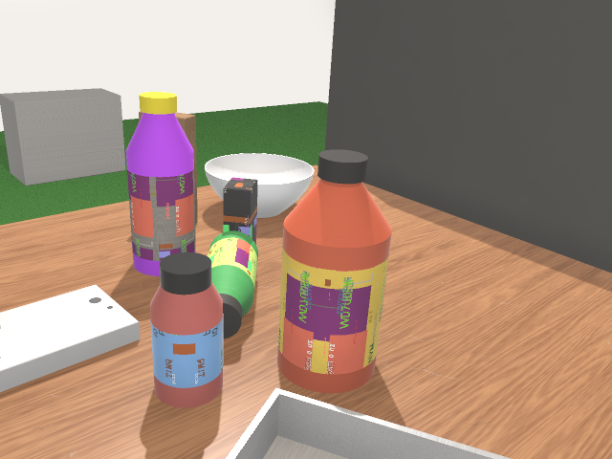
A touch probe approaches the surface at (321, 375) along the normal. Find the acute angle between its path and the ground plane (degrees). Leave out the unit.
1
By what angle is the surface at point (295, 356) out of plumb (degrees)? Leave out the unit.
0
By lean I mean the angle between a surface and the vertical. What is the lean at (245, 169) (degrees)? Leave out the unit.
29
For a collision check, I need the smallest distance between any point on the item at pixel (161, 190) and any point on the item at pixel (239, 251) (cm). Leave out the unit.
2
